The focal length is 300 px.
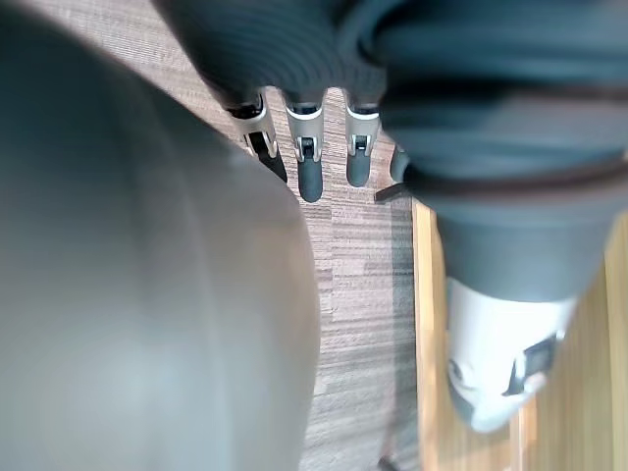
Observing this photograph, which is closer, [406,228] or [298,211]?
[298,211]

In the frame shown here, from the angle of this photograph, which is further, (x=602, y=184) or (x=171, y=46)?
(x=171, y=46)

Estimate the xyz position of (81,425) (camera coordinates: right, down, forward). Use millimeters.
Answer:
(-34, 26, 42)

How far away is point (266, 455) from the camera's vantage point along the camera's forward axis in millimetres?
72

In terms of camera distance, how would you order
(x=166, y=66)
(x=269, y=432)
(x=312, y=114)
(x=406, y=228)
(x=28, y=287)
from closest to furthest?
1. (x=28, y=287)
2. (x=269, y=432)
3. (x=312, y=114)
4. (x=166, y=66)
5. (x=406, y=228)

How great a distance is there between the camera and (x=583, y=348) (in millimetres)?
344

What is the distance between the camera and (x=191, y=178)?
63mm

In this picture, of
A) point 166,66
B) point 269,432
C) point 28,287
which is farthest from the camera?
point 166,66

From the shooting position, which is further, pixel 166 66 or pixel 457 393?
pixel 166 66

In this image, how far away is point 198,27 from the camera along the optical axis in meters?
0.061

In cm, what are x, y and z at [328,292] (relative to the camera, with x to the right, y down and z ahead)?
(1.0, 9.1, 55.3)

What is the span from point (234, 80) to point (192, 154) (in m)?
0.028

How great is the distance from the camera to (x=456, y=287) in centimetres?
6.1

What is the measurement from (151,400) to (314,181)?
0.413 ft

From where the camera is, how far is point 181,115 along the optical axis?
0.068 metres

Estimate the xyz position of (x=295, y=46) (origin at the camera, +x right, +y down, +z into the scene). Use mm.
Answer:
(-6, -41, 61)

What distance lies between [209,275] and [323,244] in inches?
19.52

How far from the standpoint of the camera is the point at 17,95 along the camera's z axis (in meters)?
0.042

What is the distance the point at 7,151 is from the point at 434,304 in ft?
1.811

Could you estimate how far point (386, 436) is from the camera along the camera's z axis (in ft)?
1.913

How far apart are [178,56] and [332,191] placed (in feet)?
1.093

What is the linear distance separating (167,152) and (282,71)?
0.033 meters

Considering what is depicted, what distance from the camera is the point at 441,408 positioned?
505mm
